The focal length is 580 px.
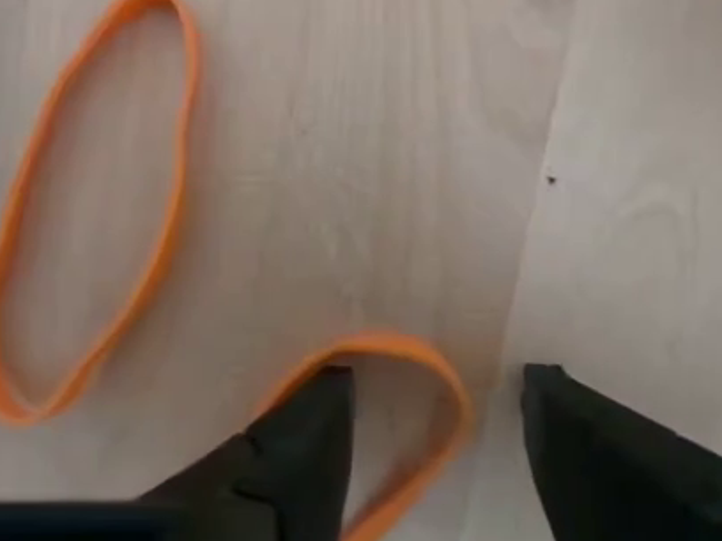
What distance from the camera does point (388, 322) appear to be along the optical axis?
0.094 m

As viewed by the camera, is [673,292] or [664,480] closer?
[664,480]

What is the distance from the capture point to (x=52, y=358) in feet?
0.307

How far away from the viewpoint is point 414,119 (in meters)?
0.090

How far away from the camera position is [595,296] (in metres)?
0.094

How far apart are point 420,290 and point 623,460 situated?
40mm

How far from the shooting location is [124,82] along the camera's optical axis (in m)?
0.088

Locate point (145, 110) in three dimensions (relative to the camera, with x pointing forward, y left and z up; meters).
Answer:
(0.089, 0.033, 0.024)

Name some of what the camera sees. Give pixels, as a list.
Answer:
- orange band [395, 365]

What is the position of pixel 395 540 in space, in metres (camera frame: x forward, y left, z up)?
(0.099, -0.006, -0.047)

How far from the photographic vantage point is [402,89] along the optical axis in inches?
3.52

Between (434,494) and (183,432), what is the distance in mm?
44

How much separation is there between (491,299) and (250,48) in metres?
0.054

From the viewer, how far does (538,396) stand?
0.296 ft

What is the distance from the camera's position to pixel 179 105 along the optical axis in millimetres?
89

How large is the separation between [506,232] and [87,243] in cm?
6.6

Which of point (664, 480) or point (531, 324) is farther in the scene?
point (531, 324)
